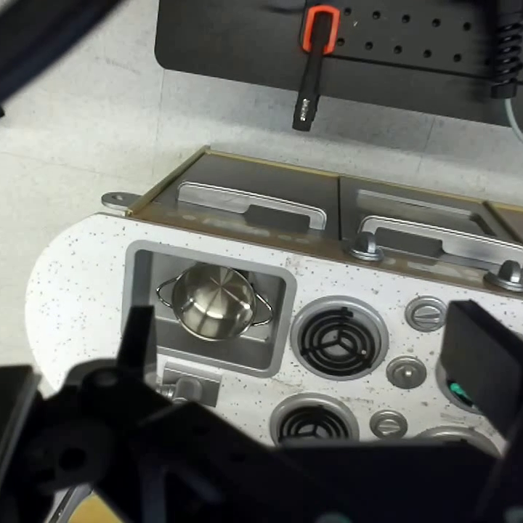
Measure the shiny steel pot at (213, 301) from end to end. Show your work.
True size: about 13.3 cm
Endpoints: (187, 269), (240, 335)
Apparent size = sqrt((240 - 187)^2 + (335 - 269)^2) = 85 px
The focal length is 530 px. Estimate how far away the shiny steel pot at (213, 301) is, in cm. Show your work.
Depth = focal length * true size / apparent size = 530 * 13.3 / 85 = 82.9 cm
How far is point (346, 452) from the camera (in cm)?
9.5
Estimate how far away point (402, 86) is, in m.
0.489
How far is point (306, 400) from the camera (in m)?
0.821
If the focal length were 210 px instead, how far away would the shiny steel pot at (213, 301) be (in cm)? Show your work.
Depth = focal length * true size / apparent size = 210 * 13.3 / 85 = 32.9 cm
